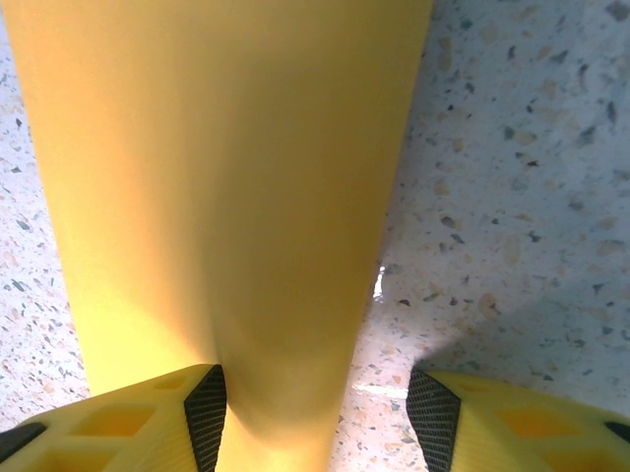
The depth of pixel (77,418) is 6 cm.
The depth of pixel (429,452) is 8 cm.
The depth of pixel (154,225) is 9 cm.
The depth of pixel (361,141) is 7 cm.
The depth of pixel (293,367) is 9 cm.
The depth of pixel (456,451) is 7 cm.
